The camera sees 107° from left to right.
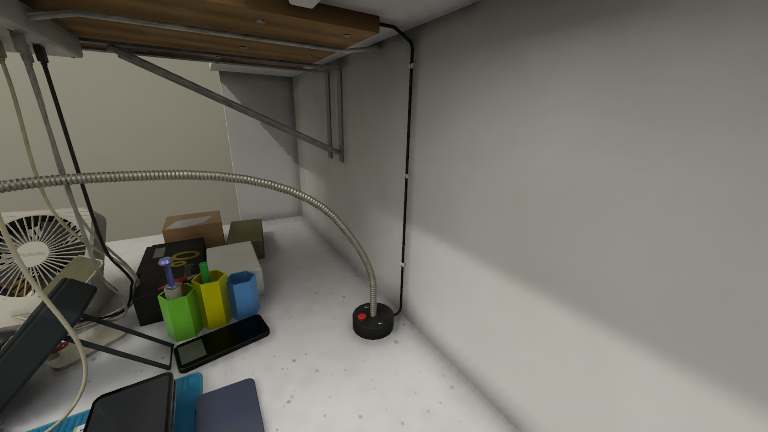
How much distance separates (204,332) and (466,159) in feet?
1.585

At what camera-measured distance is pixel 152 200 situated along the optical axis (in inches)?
55.68

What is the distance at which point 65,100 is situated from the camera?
3.853 feet

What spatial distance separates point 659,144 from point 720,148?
2.8 centimetres

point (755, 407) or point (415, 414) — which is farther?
point (415, 414)

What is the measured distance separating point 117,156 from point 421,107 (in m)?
1.553

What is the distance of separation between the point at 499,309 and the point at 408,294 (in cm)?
19.0

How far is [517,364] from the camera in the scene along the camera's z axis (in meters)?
0.318

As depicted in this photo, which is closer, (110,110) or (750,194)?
(750,194)

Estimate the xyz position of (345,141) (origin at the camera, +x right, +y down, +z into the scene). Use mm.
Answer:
(-83, -160, 622)

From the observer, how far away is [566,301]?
0.261 metres

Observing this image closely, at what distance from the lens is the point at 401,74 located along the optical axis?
419 mm

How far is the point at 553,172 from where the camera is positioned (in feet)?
0.832

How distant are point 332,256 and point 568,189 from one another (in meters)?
0.581

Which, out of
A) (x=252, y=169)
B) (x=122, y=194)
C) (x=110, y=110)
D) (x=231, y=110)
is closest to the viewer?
(x=231, y=110)

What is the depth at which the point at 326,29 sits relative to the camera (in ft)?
1.104

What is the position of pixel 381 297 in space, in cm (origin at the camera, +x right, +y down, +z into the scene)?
(-0.5, 16.1, 57.1)

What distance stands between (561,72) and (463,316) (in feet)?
0.958

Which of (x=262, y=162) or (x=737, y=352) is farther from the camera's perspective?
(x=262, y=162)

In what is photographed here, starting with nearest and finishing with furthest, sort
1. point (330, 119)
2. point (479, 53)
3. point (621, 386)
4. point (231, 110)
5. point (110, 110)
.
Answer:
point (621, 386), point (479, 53), point (330, 119), point (231, 110), point (110, 110)

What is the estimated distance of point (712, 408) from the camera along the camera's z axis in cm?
18.8

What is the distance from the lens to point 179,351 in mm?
420

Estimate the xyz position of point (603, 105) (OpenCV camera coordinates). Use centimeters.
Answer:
(16.3, -8.2, 21.5)
